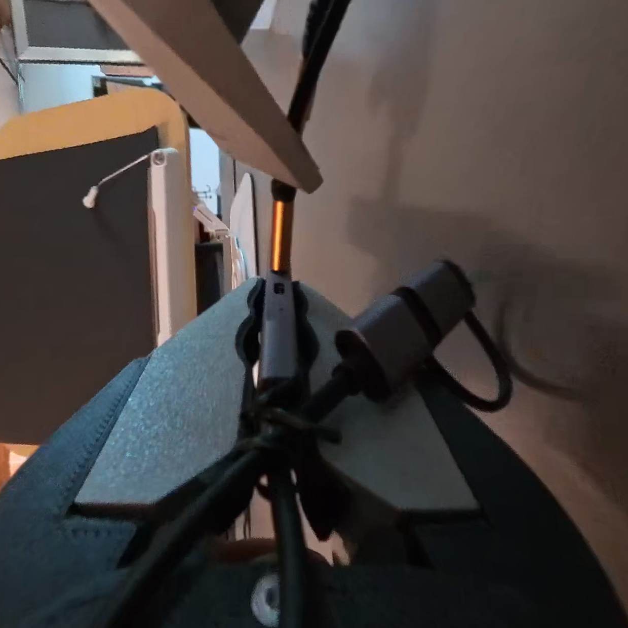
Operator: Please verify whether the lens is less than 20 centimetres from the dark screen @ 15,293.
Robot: No
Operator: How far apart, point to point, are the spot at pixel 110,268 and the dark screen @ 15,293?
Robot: 12.1 centimetres
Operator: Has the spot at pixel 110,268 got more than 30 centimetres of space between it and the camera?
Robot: Yes
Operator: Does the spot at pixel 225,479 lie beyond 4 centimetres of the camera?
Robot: Yes
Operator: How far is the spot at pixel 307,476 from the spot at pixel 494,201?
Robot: 8.5 centimetres
